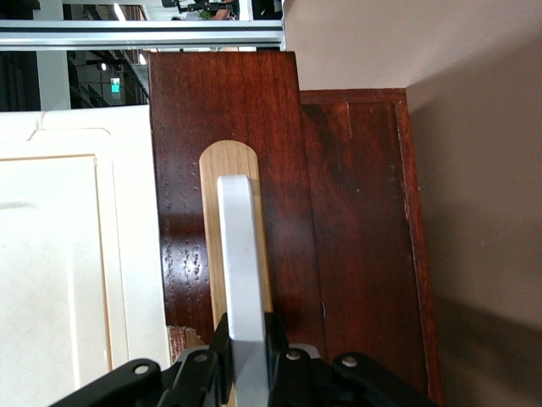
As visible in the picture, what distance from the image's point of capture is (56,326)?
0.229 meters

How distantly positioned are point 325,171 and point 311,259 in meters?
0.099

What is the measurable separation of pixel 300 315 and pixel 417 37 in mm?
219

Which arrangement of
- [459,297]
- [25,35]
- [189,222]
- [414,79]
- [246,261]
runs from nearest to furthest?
1. [246,261]
2. [189,222]
3. [459,297]
4. [414,79]
5. [25,35]

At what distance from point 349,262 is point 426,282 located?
0.216 ft

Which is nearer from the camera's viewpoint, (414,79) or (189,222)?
(189,222)

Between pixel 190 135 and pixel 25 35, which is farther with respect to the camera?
pixel 25 35

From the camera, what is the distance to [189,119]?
0.564ft

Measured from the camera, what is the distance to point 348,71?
0.375 m

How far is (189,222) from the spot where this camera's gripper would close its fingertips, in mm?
55

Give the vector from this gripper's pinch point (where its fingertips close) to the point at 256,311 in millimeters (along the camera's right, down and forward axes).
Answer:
(5, -10, -28)

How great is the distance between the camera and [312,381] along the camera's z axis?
105mm

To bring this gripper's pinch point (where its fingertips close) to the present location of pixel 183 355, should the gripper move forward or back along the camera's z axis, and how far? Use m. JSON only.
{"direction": "back", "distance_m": 0.044}

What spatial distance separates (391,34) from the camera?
0.279 metres

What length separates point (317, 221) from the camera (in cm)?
25.2

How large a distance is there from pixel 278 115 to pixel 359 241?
126 mm

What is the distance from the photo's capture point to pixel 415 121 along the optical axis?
0.847ft

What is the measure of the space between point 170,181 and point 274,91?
7.3 cm

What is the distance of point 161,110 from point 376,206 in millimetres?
172

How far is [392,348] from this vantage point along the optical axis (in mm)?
256

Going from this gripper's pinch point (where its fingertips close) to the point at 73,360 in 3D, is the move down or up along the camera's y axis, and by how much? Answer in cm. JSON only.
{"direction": "down", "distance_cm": 5.5}

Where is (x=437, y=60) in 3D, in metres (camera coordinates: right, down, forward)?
(0.114, -0.102, 0.226)

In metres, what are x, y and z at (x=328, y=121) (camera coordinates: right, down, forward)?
(0.043, -0.067, 0.256)

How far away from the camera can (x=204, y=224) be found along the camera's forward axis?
0.167 metres

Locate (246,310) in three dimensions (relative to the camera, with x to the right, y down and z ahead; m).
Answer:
(-0.011, 0.042, 0.135)

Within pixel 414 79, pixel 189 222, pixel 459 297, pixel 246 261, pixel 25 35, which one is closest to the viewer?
pixel 246 261
